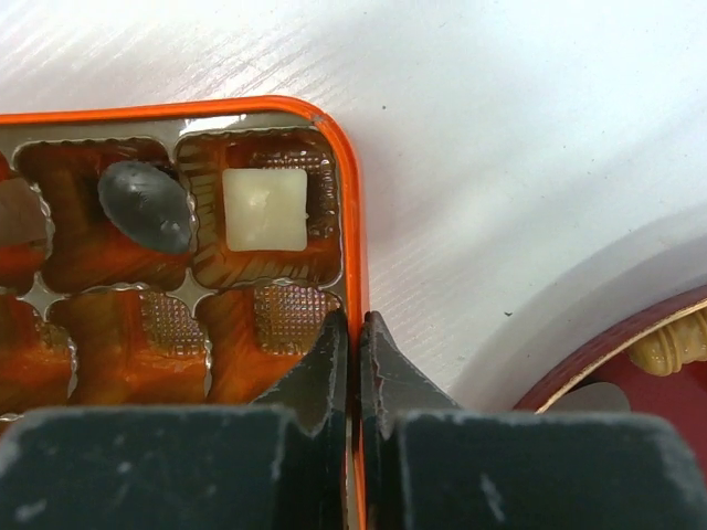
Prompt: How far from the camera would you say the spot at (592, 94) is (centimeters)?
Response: 16.1 cm

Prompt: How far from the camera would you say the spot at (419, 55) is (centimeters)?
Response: 16.1 cm

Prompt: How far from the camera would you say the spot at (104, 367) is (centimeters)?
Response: 16.9 cm

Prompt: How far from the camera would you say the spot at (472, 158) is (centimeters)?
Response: 16.8 cm

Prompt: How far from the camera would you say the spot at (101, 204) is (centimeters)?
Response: 15.7 cm

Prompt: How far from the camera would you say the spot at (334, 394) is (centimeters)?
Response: 8.4 cm

